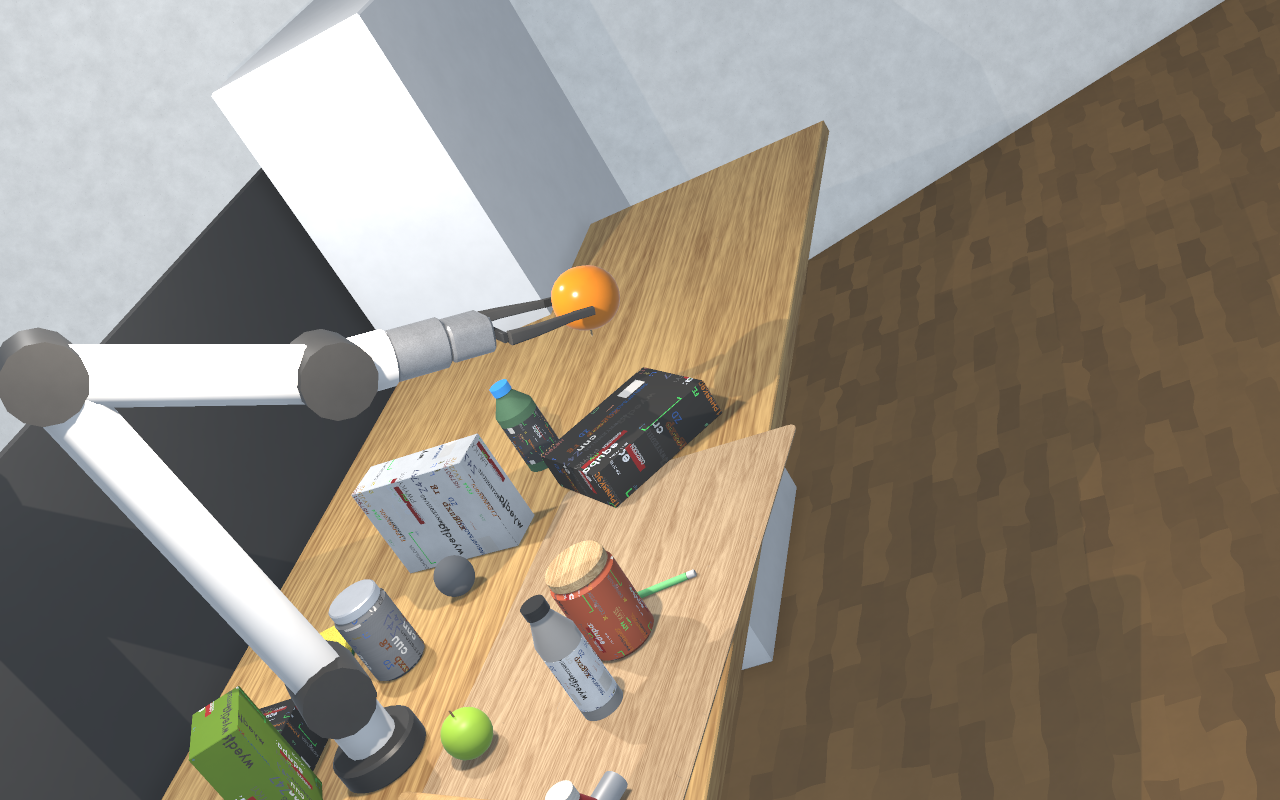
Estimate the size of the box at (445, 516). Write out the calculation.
Actual size ≈ 16.1 cm
Edge pixels: (425, 450), (458, 555)
Size in the image = √((458 - 425)² + (555 - 450)²) = 110 px
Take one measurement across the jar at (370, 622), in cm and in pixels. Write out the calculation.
Actual size ≈ 13.4 cm
Edge pixels: (345, 590), (408, 671)
Size in the image = √((408 - 345)² + (671 - 590)²) = 103 px
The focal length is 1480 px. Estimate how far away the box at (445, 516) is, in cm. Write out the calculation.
Distance from the camera = focal length × actual size / size in the image = 1480 × 16.1 / 110 = 216.6 cm
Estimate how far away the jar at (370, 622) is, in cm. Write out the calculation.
Distance from the camera = focal length × actual size / size in the image = 1480 × 13.4 / 103 = 192.5 cm
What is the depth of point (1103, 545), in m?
2.90
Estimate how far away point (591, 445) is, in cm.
207.0
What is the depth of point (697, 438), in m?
2.06
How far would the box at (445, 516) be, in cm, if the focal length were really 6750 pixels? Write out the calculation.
Distance from the camera = focal length × actual size / size in the image = 6750 × 16.1 / 110 = 988.0 cm
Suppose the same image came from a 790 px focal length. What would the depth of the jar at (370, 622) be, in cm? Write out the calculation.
Distance from the camera = focal length × actual size / size in the image = 790 × 13.4 / 103 = 102.8 cm
